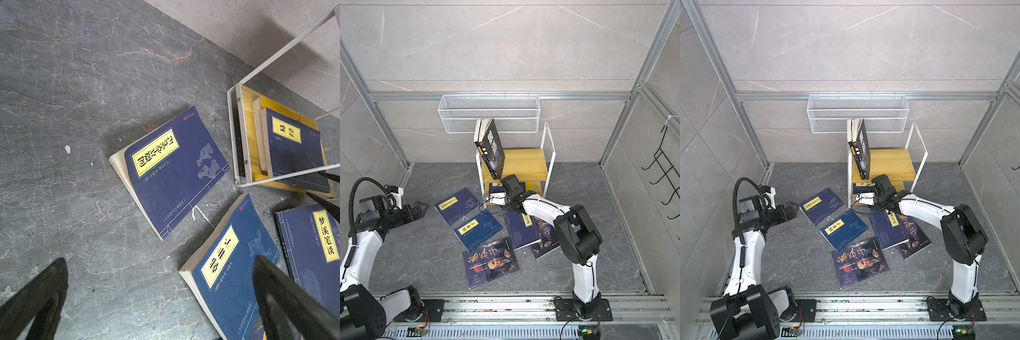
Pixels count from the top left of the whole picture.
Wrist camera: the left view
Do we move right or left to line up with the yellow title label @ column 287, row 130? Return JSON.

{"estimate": "right"}

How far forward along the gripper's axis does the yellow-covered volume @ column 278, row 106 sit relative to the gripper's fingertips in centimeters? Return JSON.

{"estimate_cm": 35.0}

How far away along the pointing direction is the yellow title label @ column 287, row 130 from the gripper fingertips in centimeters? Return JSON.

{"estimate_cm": 30.7}

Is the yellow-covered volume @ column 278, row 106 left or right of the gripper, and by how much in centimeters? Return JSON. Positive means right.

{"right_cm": 25.6}

